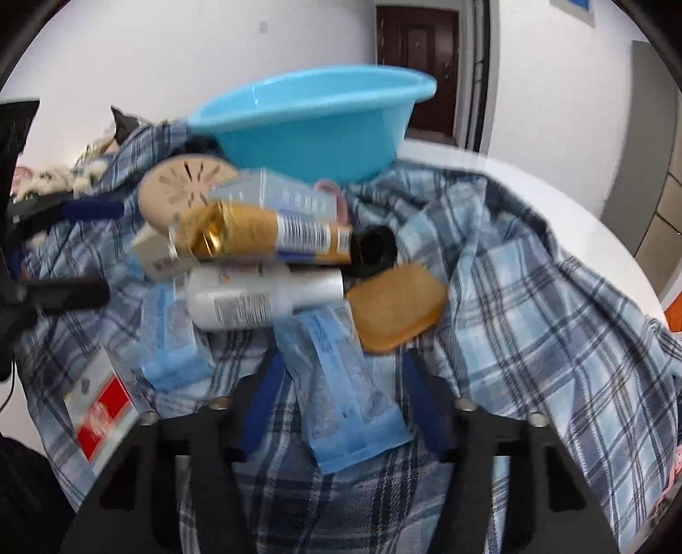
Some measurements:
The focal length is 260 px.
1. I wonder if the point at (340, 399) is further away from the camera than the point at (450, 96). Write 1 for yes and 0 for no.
0
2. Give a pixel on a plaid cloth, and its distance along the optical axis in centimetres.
(533, 307), 13.7 centimeters
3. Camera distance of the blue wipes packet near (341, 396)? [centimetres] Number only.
9.4
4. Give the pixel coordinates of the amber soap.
(397, 311)
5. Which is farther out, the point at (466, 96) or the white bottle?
point at (466, 96)
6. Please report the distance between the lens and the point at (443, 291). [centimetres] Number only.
14.7
